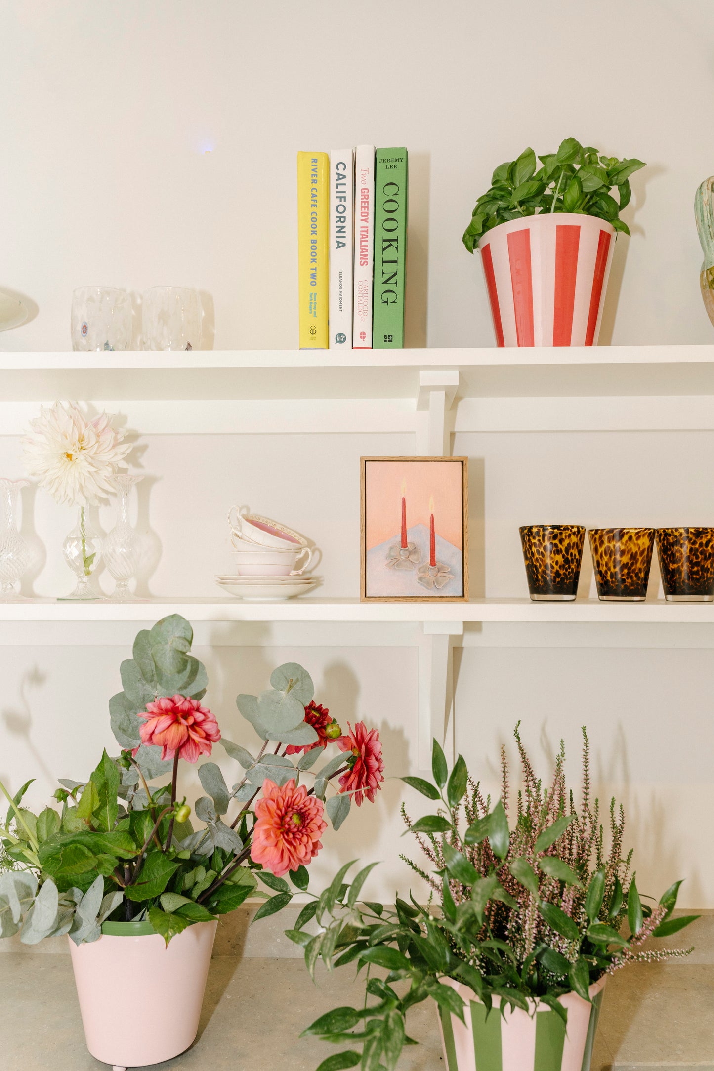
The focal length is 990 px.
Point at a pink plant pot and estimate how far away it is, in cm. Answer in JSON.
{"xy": [547, 278], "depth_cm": 120.7}
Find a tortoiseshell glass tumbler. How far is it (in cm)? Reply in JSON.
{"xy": [552, 560], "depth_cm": 120.4}
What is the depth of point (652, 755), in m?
1.37
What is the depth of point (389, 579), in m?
1.24
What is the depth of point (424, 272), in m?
1.39
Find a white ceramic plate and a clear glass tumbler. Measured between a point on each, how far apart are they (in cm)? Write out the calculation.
White ceramic plate: pixel (267, 587), depth ≈ 124.7 cm
Clear glass tumbler: pixel (101, 319), depth ≈ 129.5 cm
Gap across the image ≈ 41.1 cm
Depth gap = 129.5 - 124.7 = 4.8 cm
Straight-line distance = √(gap across the image² + depth gap²) = √(41.1² + 4.8²) = 41.4 cm
